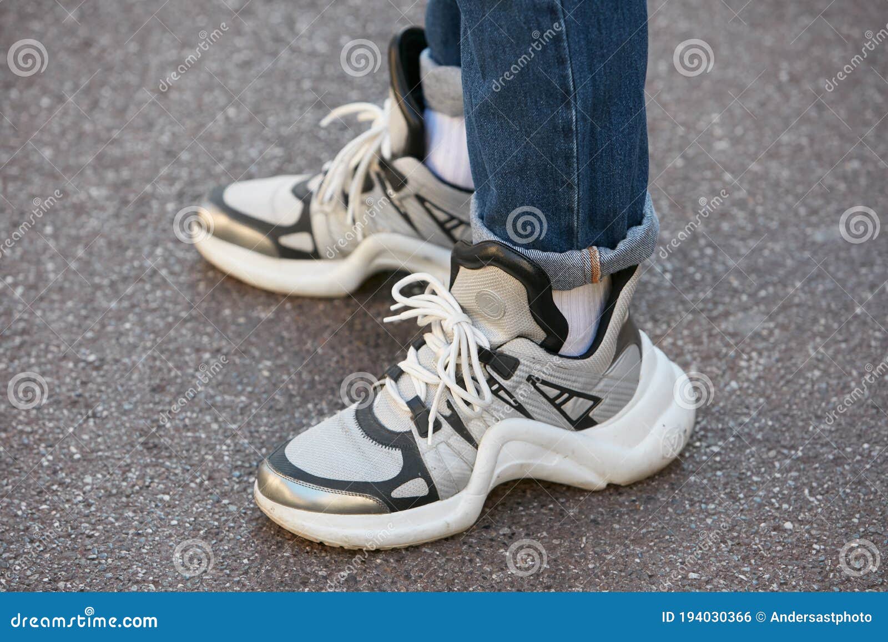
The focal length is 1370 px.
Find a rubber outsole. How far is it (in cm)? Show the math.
Position in the image: (524, 457)
Endpoints: (300, 535), (691, 408)
Apparent span = √((691 − 300)² + (535 − 408)²) = 411 px
Physical span ≈ 25.9 cm
Depth = focal length × physical span ÷ apparent span = 1370 × 25.9 ÷ 411 = 86.3 cm
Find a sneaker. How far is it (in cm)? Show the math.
Position in the image: (482, 412)
Endpoints: (257, 501), (648, 341)
Apparent span = √((648 − 257)² + (501 − 341)²) = 422 px
Physical span ≈ 25.9 cm
Depth = focal length × physical span ÷ apparent span = 1370 × 25.9 ÷ 422 = 84.1 cm
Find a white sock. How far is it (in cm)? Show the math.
Position in the image: (448, 148)
Endpoints: (433, 109), (463, 188)
Apparent span = √((463 − 433)² + (188 − 109)²) = 85 px
Physical span ≈ 5.9 cm
Depth = focal length × physical span ÷ apparent span = 1370 × 5.9 ÷ 85 = 95.1 cm
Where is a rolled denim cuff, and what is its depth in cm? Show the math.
Position in the image: (584, 258)
Endpoints: (473, 241), (652, 251)
Apparent span = √((652 − 473)² + (251 − 241)²) = 179 px
Physical span ≈ 10.5 cm
Depth = focal length × physical span ÷ apparent span = 1370 × 10.5 ÷ 179 = 80.4 cm
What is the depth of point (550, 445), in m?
0.858
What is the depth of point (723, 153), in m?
1.206
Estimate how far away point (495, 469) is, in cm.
85.2
